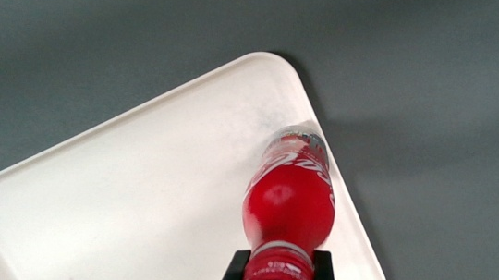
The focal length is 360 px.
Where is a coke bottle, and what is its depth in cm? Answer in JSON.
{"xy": [288, 195], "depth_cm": 17.7}
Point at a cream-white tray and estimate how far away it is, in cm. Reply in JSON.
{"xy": [139, 204], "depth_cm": 34.3}
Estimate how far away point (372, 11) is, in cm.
28.8
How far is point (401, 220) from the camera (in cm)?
32.9
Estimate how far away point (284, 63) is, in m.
0.296
